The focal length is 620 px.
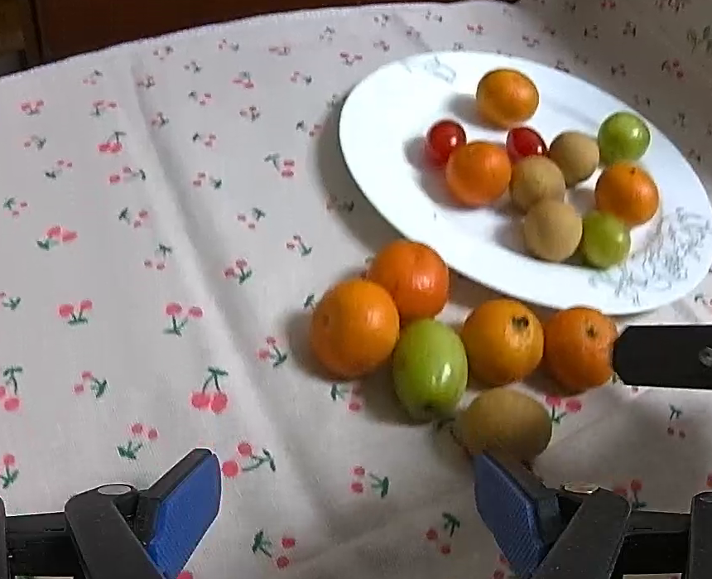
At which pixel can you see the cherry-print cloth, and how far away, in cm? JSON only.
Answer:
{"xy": [18, 253], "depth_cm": 23.8}

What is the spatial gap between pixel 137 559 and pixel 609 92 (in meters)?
0.423

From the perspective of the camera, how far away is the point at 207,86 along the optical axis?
1.077ft

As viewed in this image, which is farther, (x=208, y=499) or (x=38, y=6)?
(x=38, y=6)

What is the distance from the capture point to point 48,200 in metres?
0.260

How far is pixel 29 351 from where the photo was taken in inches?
8.21

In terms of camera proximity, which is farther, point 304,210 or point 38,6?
point 38,6

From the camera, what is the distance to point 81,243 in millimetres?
245

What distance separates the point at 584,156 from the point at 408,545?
0.210 metres

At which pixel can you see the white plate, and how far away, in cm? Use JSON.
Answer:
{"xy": [392, 202], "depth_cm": 26.3}

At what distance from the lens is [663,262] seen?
26.7cm

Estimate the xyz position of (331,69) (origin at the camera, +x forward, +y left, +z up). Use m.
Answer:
(0.354, 0.014, 0.131)

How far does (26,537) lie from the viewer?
0.082m

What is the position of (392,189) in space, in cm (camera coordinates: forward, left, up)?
(27.2, -1.6, 4.4)

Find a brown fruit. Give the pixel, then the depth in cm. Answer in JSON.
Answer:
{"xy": [505, 423], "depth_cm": 19.2}

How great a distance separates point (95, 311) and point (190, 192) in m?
0.074

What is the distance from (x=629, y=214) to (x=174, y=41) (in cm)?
28.4

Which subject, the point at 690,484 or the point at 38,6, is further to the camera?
the point at 38,6

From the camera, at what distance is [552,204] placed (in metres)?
0.257

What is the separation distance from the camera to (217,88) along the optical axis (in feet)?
1.078

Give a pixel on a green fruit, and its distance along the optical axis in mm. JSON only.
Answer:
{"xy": [430, 369], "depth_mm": 202}
